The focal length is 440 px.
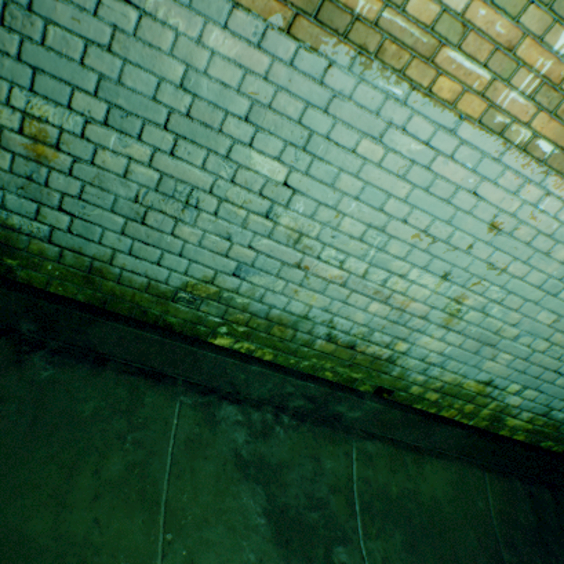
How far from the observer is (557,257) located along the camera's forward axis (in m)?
2.84

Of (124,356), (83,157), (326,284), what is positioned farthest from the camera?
(326,284)

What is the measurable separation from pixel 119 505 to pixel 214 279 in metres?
1.22

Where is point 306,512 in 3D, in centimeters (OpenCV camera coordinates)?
(13, 133, 254)

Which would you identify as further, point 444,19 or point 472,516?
point 472,516

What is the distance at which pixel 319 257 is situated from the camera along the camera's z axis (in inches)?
97.3

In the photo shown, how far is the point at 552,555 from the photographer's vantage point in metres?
3.51

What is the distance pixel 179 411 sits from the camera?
94.6 inches

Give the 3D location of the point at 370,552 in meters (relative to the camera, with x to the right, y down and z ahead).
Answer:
(0.50, 1.58, 2.62)

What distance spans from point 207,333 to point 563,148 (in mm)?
2061

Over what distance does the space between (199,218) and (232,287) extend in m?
0.45

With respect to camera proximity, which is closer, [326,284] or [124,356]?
[124,356]

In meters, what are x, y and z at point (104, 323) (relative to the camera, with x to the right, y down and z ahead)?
(-0.96, 0.22, 2.24)

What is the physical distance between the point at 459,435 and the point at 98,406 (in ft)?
8.51

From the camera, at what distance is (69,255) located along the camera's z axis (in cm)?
212

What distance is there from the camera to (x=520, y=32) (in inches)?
82.3

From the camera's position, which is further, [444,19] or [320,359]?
[320,359]

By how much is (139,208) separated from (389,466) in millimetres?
2344

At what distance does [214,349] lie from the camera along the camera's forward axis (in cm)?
256

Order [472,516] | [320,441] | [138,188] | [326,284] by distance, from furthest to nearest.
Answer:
[472,516] → [320,441] → [326,284] → [138,188]

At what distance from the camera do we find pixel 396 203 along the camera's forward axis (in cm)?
241

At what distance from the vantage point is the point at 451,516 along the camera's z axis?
3.16m

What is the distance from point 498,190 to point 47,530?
2719 mm
